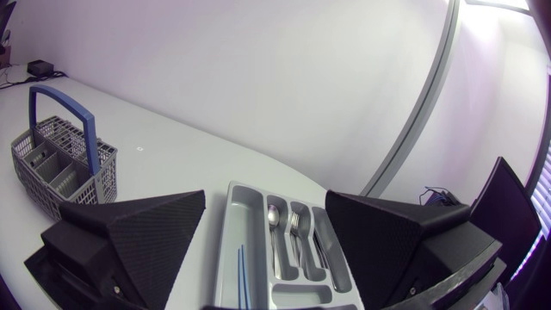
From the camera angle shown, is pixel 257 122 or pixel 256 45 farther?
pixel 257 122

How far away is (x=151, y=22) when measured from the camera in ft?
1.83

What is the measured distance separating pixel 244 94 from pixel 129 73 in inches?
20.11

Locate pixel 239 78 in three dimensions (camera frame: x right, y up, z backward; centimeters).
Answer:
(-10.3, 24.6, -69.2)

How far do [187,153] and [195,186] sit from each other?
0.483 feet

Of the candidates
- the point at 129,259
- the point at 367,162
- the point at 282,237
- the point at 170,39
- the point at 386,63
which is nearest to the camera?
the point at 129,259

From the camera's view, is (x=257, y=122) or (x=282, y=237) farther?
(x=257, y=122)

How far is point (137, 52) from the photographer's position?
600mm

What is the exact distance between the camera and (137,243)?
0.04 m

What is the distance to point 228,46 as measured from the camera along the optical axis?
638 millimetres

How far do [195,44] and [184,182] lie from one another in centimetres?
49.8

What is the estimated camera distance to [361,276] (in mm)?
62

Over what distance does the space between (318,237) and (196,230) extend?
307 millimetres

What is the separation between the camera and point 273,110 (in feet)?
2.46

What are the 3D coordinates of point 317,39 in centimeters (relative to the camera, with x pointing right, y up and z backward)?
(18.5, 39.6, -63.9)

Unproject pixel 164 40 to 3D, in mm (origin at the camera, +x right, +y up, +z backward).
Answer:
(-399, 401, -599)

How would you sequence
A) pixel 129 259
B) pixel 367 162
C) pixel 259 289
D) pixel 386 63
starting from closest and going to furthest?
pixel 129 259 < pixel 259 289 < pixel 386 63 < pixel 367 162

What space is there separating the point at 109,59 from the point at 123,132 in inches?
16.63

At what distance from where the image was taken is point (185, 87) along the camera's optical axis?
687 mm

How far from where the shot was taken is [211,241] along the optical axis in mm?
344

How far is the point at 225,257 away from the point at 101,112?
65.0 centimetres

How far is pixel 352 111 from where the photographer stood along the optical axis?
76.3 centimetres

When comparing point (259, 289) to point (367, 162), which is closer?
point (259, 289)
